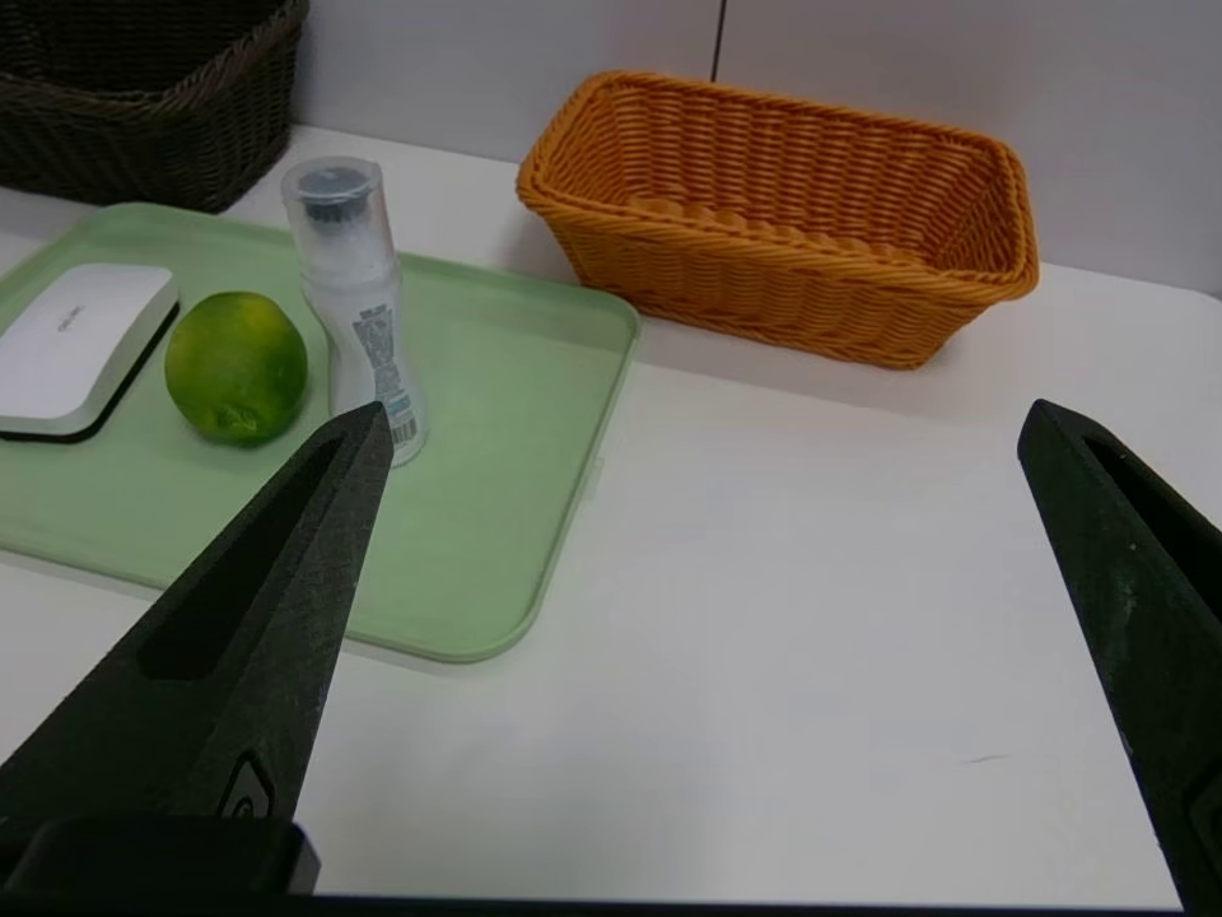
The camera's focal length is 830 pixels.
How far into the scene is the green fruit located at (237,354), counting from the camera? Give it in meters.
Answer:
The depth is 0.391 meters.
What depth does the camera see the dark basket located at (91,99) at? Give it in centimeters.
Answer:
That's 47.5 centimeters.
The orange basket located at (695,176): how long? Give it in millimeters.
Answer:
Probably 289 millimeters.
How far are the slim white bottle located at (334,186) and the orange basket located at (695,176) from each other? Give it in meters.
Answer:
Around 0.337 meters, point to point.
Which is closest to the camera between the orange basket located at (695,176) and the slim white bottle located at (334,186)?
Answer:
the slim white bottle
